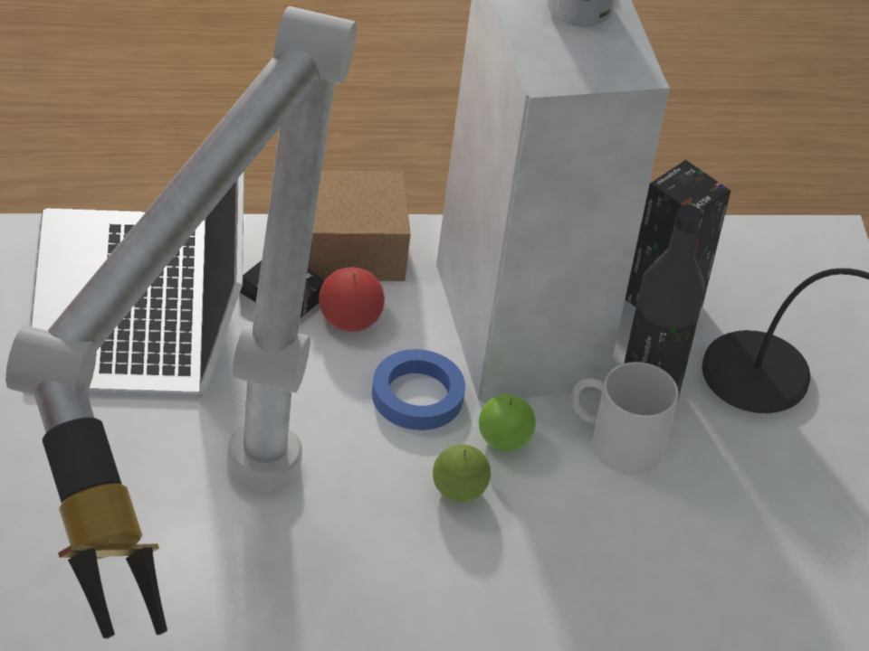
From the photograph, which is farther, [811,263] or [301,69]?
[811,263]

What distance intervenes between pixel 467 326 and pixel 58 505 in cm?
55.6

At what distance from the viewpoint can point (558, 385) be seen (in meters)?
3.054

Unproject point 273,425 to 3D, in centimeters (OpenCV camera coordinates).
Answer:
(-18.5, 11.5, 285.2)

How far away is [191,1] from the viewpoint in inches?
181.82

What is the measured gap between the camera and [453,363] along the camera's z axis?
3.053 meters

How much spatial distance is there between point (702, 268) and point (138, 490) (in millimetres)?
769

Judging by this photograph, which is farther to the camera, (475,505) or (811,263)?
(811,263)

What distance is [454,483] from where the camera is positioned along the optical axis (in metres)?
2.887

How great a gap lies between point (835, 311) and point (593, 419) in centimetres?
41.2

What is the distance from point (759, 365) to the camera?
3.101m

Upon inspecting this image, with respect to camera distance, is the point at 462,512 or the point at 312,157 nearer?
the point at 312,157

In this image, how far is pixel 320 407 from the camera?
9.886 feet

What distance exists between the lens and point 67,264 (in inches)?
123.09

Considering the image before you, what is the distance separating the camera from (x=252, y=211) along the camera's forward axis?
13.898 ft

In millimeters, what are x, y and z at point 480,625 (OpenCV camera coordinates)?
(52, 339, 2804)

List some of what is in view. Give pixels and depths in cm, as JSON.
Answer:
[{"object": "mug", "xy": [631, 416], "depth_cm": 291.5}, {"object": "bottle", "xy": [670, 302], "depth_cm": 292.6}]

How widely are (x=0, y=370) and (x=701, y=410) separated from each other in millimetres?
860
